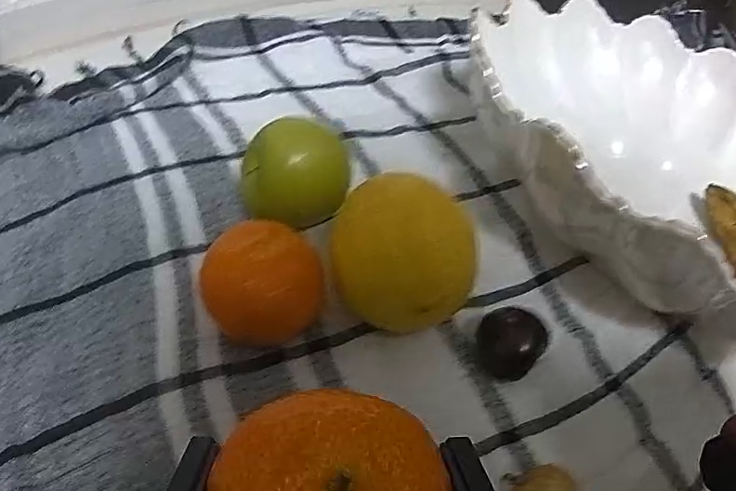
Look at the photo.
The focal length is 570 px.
If the camera were centred on the green apple at (296,169) and should pan to centre the dark plum at (510,337), which pan direction would be an error, right or left?
(A) right
(B) left
B
Would panning the wrist camera slightly left bring the dark plum at (510,337) nearer the image centre?
(A) yes
(B) no
B
If a scanner read this picture from top to bottom, which of the big yellow citrus at (403,251) or the dark plum at (510,337) would get scanned last?
(A) the big yellow citrus
(B) the dark plum
B
